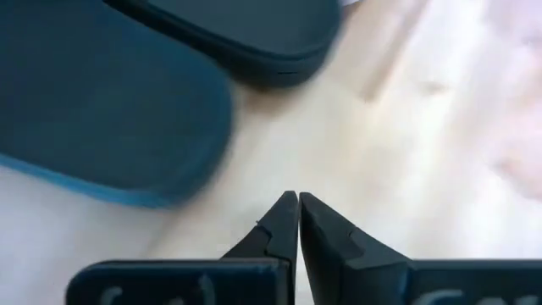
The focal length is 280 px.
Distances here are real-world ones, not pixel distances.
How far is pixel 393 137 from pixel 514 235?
0.307 ft

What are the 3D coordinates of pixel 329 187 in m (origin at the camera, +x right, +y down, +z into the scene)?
(0.032, 0.018, 0.154)

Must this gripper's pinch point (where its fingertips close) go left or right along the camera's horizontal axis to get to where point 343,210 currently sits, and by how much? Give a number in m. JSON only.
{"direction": "right", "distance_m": 0.028}

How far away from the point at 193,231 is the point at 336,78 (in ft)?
0.420

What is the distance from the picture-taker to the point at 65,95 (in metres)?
0.124

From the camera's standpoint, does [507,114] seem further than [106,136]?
Yes

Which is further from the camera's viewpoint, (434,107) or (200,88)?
(434,107)

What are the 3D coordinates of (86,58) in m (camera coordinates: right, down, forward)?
(-0.091, -0.047, 0.132)

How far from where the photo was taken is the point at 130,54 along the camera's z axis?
0.137 m

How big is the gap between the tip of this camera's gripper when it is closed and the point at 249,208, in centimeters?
4.1

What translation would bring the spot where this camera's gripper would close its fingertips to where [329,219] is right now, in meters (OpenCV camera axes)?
(0.006, 0.000, -0.030)

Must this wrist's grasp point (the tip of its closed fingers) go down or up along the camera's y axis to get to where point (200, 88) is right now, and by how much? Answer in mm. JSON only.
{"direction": "up", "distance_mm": 53}

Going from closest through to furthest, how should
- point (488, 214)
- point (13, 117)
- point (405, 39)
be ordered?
point (13, 117), point (488, 214), point (405, 39)

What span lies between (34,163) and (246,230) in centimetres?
9.5

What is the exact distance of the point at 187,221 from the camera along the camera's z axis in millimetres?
135

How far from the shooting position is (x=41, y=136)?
116 millimetres

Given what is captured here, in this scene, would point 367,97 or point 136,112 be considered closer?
point 136,112

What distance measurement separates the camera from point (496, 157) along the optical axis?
0.600 ft

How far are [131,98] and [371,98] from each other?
141mm

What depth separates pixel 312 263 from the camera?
8.0 centimetres

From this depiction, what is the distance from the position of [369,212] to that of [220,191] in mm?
83

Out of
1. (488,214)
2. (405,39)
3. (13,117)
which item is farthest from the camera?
(405,39)

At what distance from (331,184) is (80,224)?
12.7 centimetres

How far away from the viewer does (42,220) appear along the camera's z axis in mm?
124

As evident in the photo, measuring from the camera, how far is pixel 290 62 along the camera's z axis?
0.477ft

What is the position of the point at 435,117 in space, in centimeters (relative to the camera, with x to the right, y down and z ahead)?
(11.0, -2.6, 18.4)

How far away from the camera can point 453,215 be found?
16.3cm
